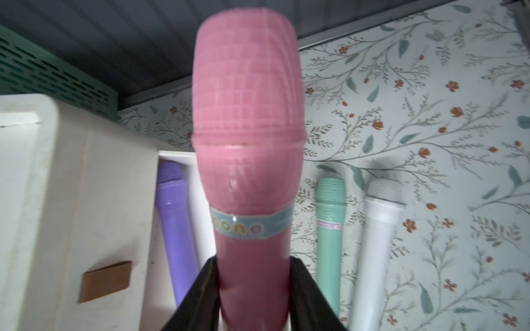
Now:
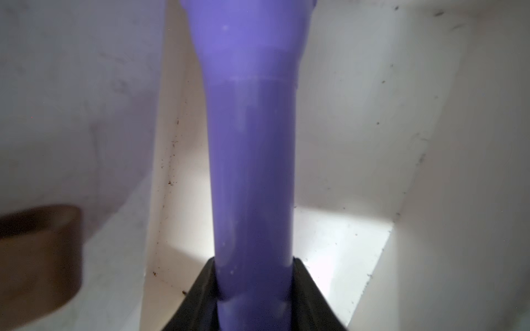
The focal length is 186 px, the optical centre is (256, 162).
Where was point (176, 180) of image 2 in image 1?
[154, 261]
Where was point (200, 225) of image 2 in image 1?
[169, 286]
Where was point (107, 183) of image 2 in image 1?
[132, 256]
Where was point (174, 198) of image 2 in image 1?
[153, 273]
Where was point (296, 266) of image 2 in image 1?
on the gripper
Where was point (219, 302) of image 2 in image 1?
on the gripper
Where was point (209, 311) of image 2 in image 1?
on the gripper
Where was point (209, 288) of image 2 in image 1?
on the gripper
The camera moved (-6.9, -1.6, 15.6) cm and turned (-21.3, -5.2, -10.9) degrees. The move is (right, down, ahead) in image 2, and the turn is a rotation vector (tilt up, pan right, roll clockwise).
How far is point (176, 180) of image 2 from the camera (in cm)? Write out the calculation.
In image 1: (154, 261)
Lens distortion: small, but non-square pixels can throw off triangulation
Depth ≈ 15.2 cm
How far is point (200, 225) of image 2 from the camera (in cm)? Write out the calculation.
In image 1: (169, 286)
Lens distortion: small, but non-square pixels can throw off triangulation
Depth ≈ 15.1 cm
